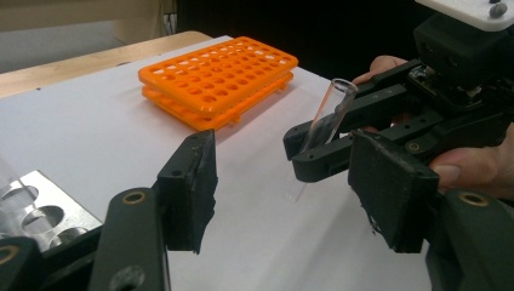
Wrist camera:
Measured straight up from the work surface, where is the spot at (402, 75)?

Approximately 15.1 cm

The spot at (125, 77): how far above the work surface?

Approximately 0.0 cm

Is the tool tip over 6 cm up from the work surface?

Yep

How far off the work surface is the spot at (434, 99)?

Approximately 15.3 cm

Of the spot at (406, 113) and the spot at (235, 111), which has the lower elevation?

The spot at (235, 111)

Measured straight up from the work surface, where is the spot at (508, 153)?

Approximately 13.3 cm

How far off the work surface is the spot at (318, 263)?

Approximately 0.0 cm

